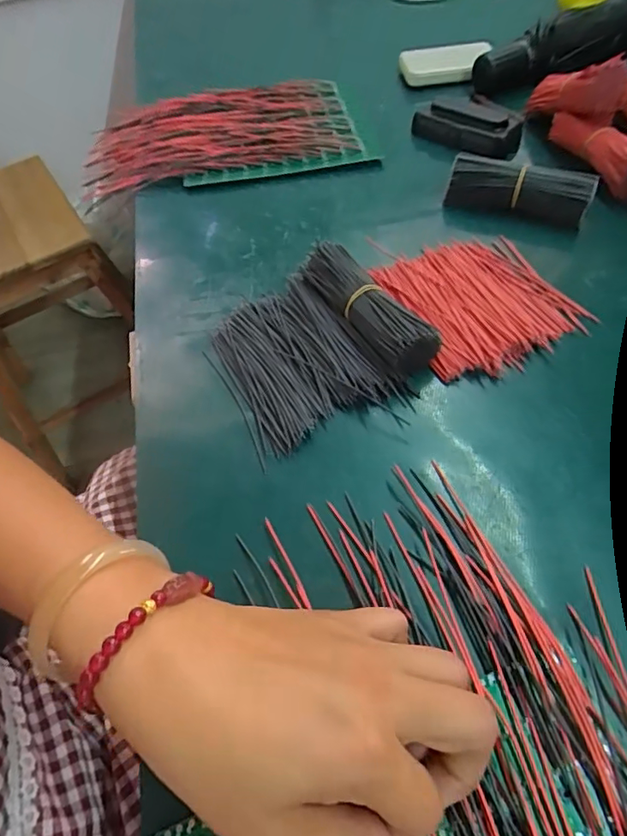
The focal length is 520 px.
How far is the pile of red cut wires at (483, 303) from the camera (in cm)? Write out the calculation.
Opposite edges: (433, 373), (575, 301)
True size ≈ 11.7 cm
Size in pixels = √((575 − 433)² + (373 − 301)²) = 159 px
Distance from the camera = focal length × true size ÷ size in pixels = 520 × 11.7 ÷ 159 = 38.3 cm
